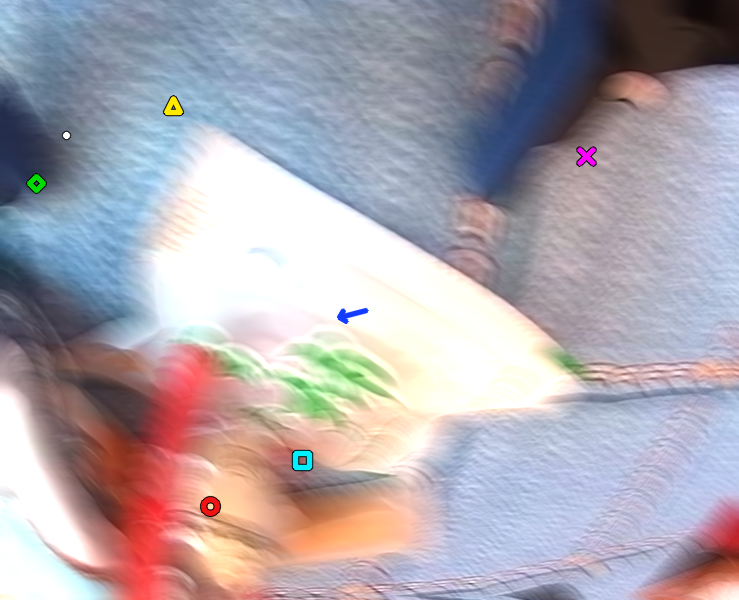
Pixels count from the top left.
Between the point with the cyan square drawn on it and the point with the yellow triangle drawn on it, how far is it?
Approx. 0.111 m.
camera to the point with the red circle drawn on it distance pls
Approx. 0.092 m.
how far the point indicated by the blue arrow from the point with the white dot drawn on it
Approx. 0.071 m.
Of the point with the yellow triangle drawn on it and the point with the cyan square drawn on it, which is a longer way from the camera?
The point with the cyan square drawn on it.
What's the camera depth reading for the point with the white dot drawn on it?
Approx. 0.096 m.
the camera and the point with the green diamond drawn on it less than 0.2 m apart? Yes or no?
Yes.
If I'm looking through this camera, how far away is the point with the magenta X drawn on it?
Approx. 0.123 m.
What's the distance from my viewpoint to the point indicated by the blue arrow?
Approx. 0.109 m.
